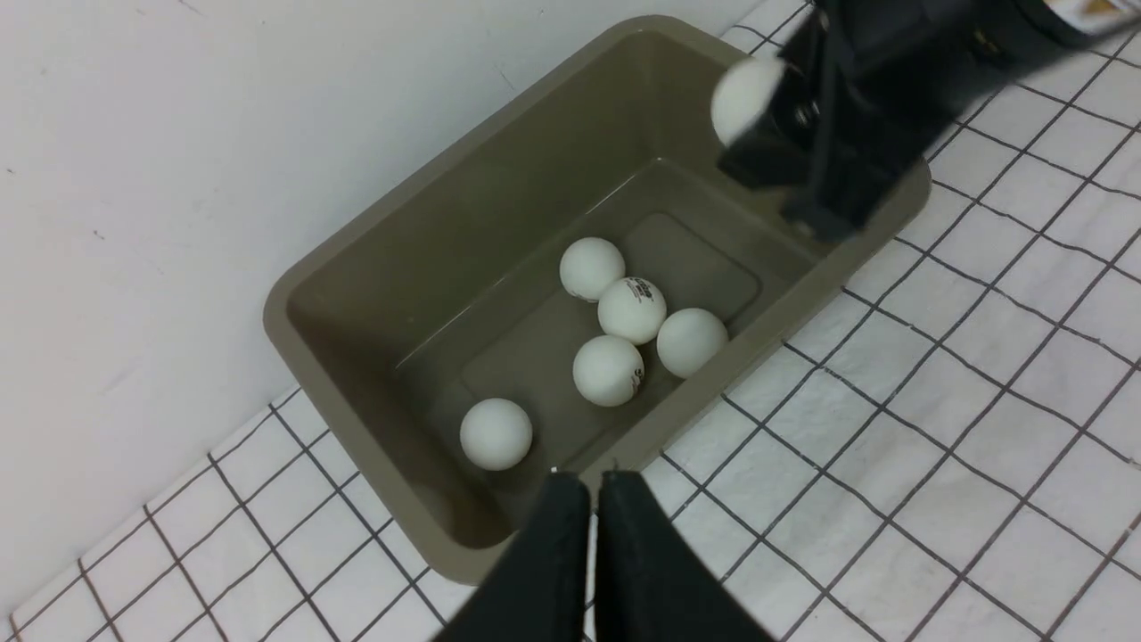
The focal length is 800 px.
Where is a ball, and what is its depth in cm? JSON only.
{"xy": [496, 422], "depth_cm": 43.3}
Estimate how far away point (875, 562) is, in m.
0.385
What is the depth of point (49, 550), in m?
0.476
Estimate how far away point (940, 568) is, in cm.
37.7
